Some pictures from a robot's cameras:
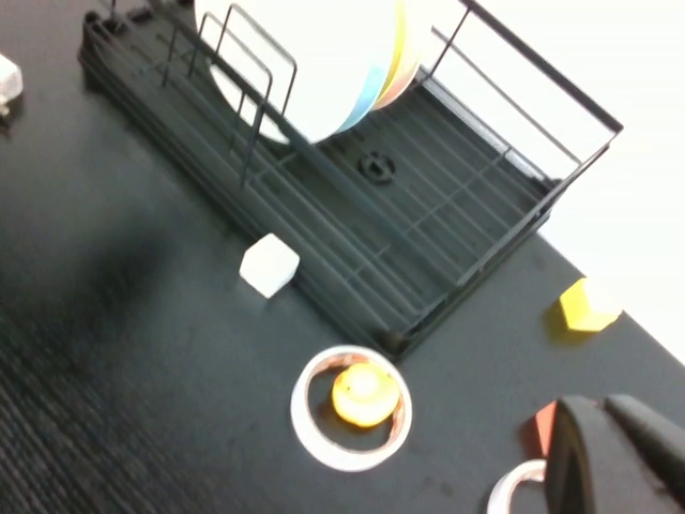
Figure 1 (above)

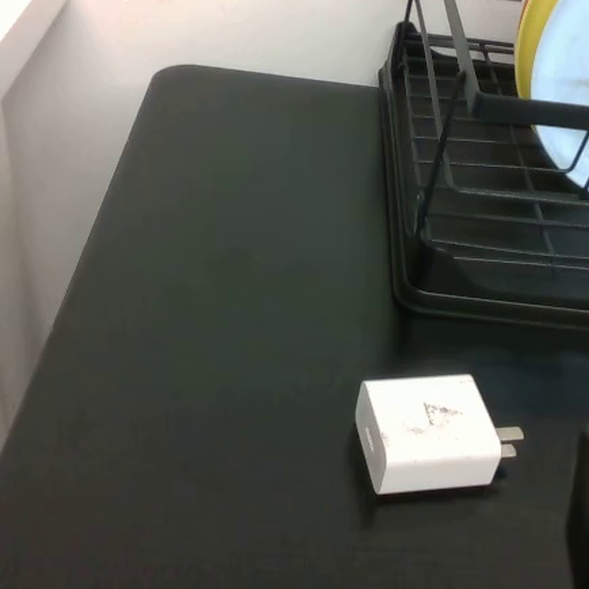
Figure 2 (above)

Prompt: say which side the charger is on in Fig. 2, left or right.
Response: Right.

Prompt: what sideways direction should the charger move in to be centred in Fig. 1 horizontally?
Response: Right.

